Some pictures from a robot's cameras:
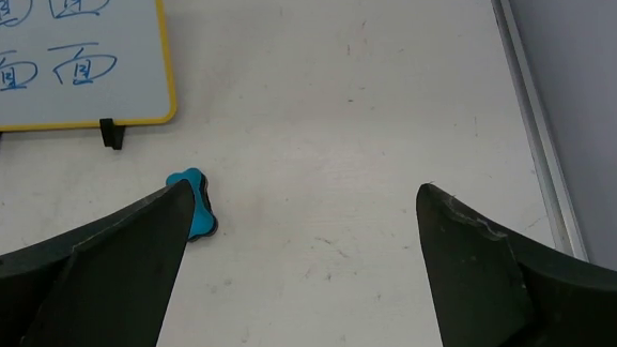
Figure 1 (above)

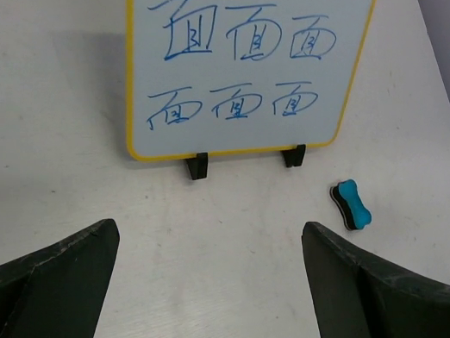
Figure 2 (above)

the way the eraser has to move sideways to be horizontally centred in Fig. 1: right.
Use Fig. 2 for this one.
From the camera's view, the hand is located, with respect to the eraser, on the left.
